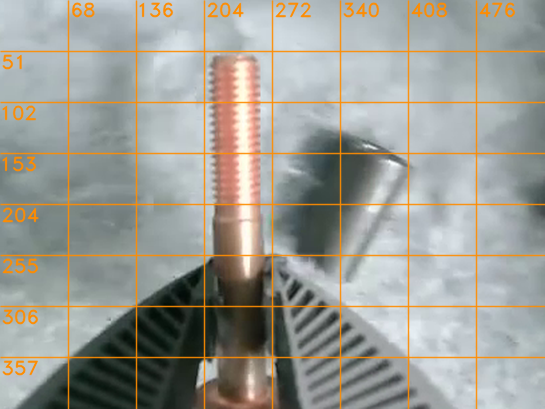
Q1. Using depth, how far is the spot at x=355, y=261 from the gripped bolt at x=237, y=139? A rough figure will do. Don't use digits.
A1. fifty-nine millimetres

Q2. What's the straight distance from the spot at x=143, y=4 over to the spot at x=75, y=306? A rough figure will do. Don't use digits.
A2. eighty-six millimetres

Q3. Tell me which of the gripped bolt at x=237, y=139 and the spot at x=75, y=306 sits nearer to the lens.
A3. the gripped bolt at x=237, y=139

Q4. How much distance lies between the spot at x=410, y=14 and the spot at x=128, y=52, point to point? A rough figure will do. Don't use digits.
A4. sixty-nine millimetres

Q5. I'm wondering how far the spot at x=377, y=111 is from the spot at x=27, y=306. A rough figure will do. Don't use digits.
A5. one hundred twelve millimetres

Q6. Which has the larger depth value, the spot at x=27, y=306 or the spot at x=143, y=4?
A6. the spot at x=27, y=306

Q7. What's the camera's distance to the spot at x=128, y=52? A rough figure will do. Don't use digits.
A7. one hundred forty-nine millimetres

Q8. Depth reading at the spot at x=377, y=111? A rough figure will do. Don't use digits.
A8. one hundred fifty-one millimetres

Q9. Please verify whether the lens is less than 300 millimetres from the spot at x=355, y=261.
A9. yes

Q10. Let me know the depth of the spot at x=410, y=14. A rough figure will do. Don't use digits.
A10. one hundred forty-three millimetres

